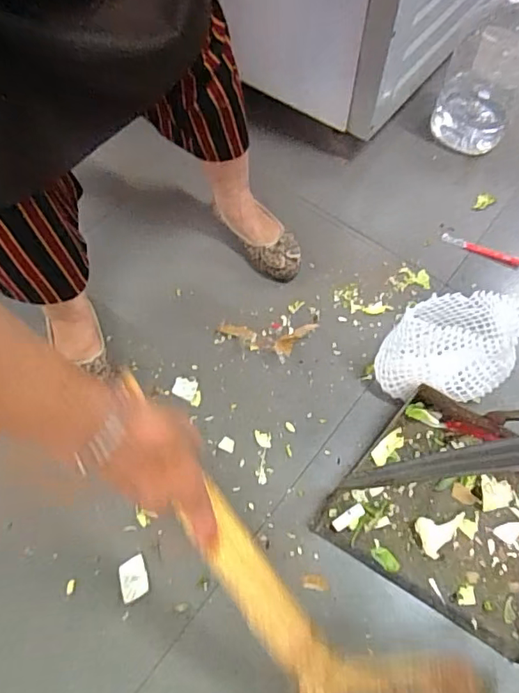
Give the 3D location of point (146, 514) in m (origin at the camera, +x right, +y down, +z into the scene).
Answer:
(-0.161, 0.241, 0.757)

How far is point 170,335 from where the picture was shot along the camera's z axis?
0.889 m

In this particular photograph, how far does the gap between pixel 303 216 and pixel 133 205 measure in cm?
33.2

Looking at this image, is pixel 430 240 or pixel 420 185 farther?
pixel 420 185

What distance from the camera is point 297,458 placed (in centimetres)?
78.8

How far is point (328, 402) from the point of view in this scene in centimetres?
82.5

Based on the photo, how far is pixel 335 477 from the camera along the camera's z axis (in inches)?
30.46

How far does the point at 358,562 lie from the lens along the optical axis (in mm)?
716

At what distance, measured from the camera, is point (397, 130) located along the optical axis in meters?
1.118

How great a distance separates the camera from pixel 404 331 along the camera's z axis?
761 mm

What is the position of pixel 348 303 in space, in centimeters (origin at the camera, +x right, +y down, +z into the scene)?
(15.9, -7.7, 91.0)

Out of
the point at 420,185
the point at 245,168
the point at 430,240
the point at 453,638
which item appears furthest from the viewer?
the point at 420,185

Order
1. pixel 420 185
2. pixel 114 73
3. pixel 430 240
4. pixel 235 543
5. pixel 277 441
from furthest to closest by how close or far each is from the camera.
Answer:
pixel 420 185
pixel 430 240
pixel 277 441
pixel 114 73
pixel 235 543

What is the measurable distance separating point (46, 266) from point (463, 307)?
0.572 metres

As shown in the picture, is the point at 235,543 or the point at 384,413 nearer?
the point at 235,543

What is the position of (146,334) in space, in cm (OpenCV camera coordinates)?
(-19.2, -2.2, 88.6)

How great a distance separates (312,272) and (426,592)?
1.794 feet

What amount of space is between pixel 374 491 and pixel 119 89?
613 millimetres

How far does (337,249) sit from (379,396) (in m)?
0.309

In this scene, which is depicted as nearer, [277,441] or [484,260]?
[277,441]

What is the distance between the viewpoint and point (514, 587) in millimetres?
695

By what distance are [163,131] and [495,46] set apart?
2.182 feet

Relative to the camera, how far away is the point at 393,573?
714 millimetres
